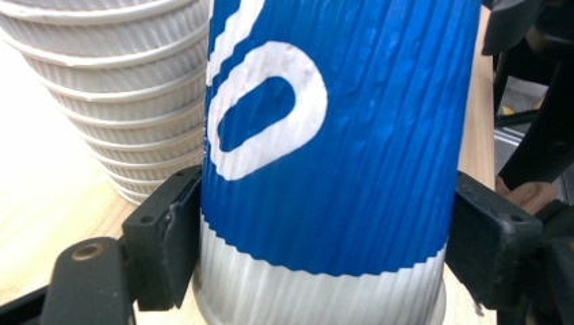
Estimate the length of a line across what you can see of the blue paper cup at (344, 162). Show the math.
Physical size ≈ 5.3 cm
Endpoints: (205, 156), (457, 167)
Apparent size = sqrt((457 - 205)^2 + (167 - 156)^2) = 252 px
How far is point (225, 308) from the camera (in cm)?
6.5
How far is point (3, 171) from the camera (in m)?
0.18
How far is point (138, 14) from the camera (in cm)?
8.7
